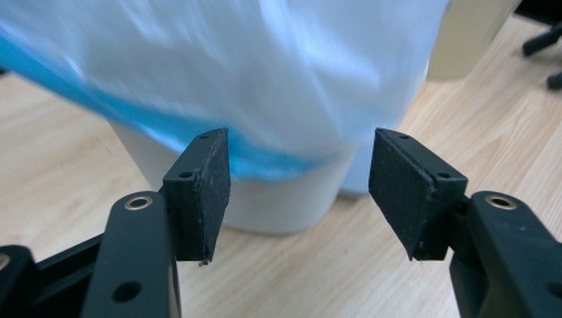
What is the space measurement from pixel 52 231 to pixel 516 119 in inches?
19.93

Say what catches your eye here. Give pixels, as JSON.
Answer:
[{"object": "blue-trimmed liner bag", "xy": [265, 80]}]

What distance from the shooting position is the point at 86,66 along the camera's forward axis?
118mm

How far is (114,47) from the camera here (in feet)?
0.355

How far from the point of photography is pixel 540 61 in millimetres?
432

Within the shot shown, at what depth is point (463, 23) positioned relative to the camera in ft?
1.055

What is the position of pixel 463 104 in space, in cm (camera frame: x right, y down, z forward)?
(23.3, -7.1, 36.5)

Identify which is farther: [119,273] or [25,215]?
[25,215]

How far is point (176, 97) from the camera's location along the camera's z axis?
0.123m

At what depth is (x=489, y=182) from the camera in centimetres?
29.1

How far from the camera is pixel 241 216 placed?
22.7 cm

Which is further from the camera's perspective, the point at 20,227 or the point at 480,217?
the point at 20,227

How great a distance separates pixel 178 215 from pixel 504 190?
325 millimetres

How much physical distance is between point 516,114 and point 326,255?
0.311 m

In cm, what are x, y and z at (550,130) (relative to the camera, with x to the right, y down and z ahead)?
(32.0, -3.4, 33.9)

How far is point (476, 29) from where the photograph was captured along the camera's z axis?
0.327 m

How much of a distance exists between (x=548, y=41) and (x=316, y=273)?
1.565ft

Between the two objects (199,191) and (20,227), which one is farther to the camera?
(20,227)
